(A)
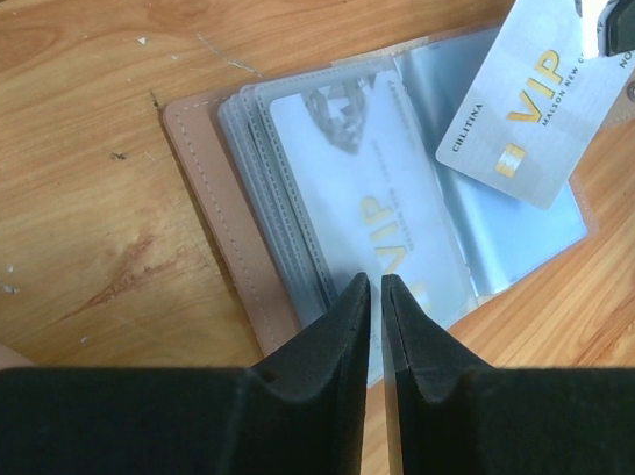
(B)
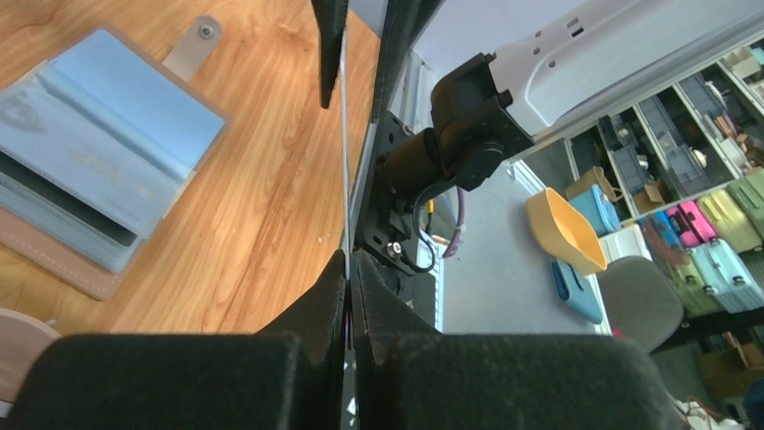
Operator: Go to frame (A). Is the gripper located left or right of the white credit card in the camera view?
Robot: left
